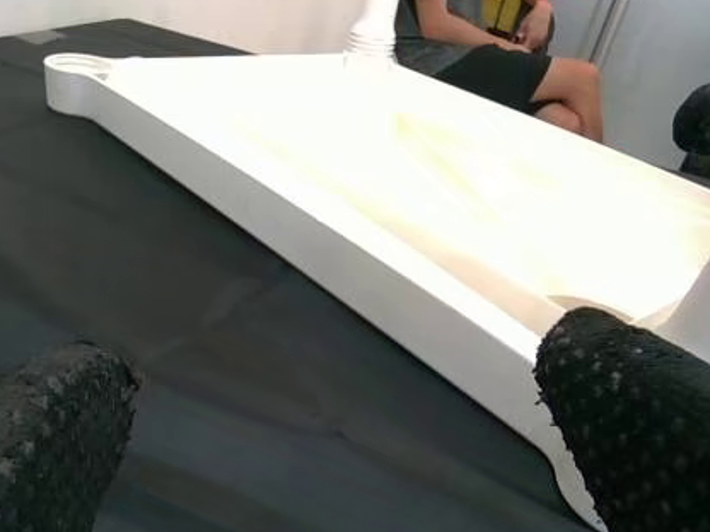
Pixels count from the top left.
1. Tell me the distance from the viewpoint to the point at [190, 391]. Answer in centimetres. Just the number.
27.6
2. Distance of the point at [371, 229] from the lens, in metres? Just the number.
0.383
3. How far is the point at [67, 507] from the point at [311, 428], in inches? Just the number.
8.1
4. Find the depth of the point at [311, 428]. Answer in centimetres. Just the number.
27.4
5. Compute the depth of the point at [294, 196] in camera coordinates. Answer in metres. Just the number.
0.405
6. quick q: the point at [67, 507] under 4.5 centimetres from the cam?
Nope.
